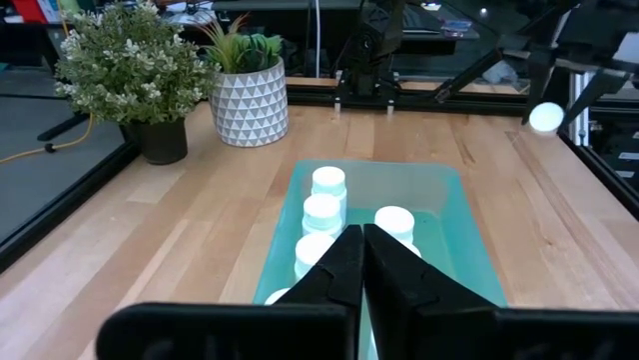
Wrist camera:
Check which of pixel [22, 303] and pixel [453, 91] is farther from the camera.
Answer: It's pixel [453, 91].
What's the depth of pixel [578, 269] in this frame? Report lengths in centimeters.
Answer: Roughly 34.1 centimetres from the viewpoint.
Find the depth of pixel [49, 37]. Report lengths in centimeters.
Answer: Roughly 254.1 centimetres.
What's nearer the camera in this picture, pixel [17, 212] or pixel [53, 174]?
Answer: Closer: pixel [17, 212]
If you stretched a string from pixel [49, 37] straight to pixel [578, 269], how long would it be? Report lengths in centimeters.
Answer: I'd say 351.7 centimetres.
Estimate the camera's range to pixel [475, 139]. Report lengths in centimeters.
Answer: Depth: 57.4 centimetres.
